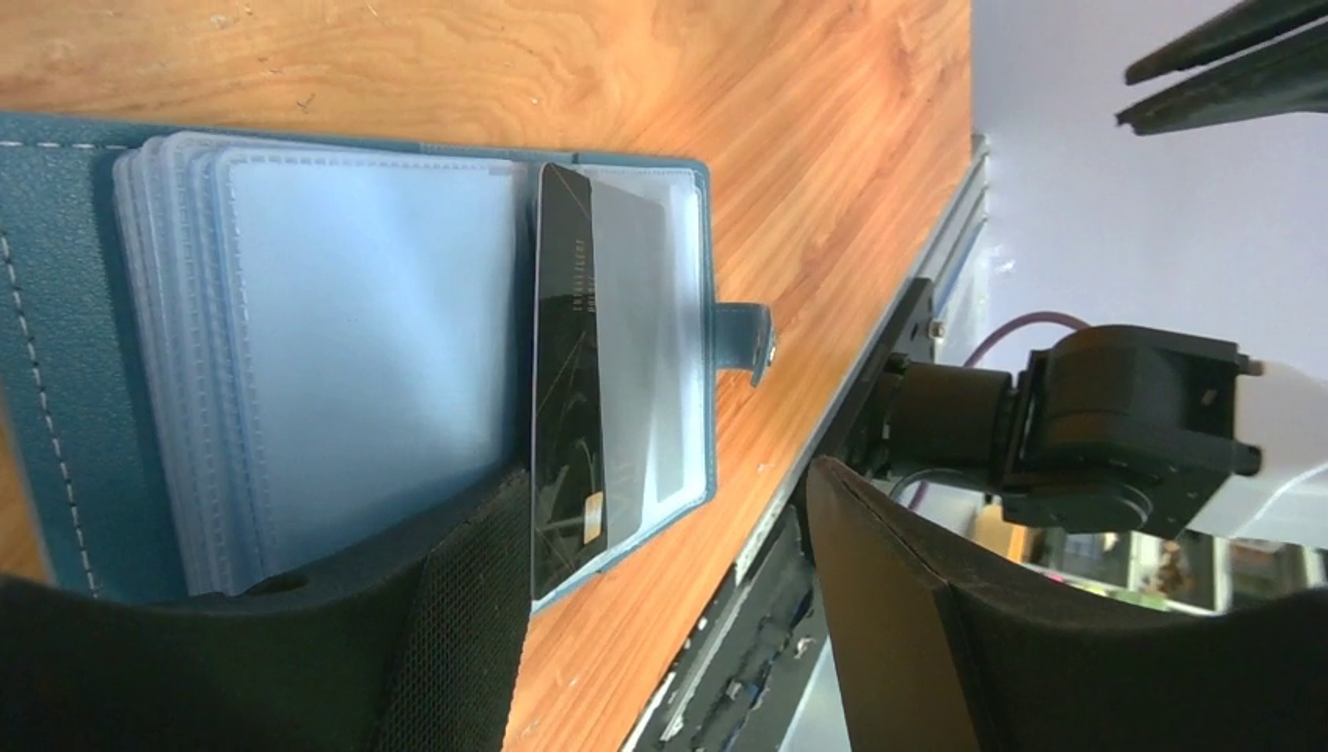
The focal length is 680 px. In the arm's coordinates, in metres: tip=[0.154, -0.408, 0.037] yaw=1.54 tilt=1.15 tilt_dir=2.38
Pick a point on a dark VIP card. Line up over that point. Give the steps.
Dark VIP card: pixel (569, 520)
Going straight down, the gripper lands at: (616, 456)
Offset right in the picture: about -0.018 m
Offset up in the picture: about -0.011 m
Picture right, in the arm's axes = (cos(yaw), sin(yaw)) = (cos(1.54), sin(1.54)) = (0.031, 1.000)
Picture up, in the arm's axes = (-sin(yaw), cos(yaw)) = (-1.000, 0.031)
Move = offset right * picture right + offset up * picture up = -0.018 * (0.031, 1.000) + (-0.011) * (-1.000, 0.031) = (0.010, -0.018) m
Target = tip + move = (0.154, -0.408) + (0.010, -0.018) = (0.164, -0.426) m
Length of the move = sqrt(0.010^2 + (-0.018)^2) = 0.021 m
Lined up before the move (within 0.02 m)? 0.021 >= 0.02, so no
